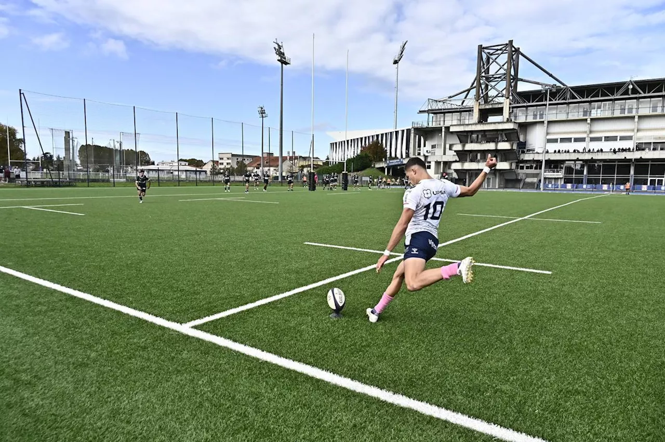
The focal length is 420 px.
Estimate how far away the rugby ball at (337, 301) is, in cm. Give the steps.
Edges: (336, 287), (336, 313)
Real span ≈ 27.5 cm
Span in pixels = 313 - 287 = 26 px
Depth = focal length × real span / span in pixels = 420 × 27.5 / 26 = 444.2 cm
